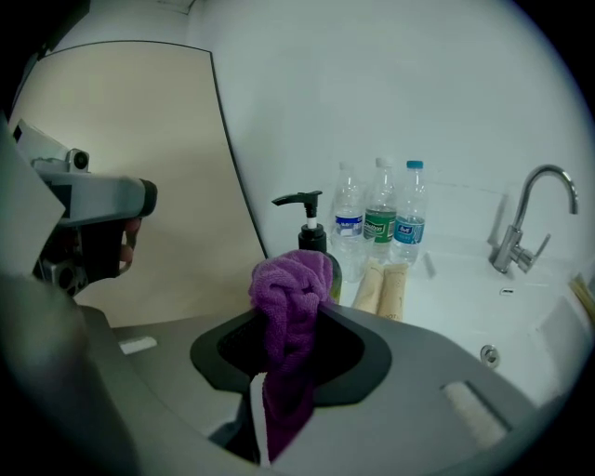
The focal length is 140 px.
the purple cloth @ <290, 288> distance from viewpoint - 9 cm
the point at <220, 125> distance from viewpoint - 46 cm
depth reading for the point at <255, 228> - 61 cm
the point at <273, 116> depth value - 37 cm
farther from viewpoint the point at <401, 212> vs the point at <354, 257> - the point at <354, 257>
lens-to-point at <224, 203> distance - 49 cm
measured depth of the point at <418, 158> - 24 cm
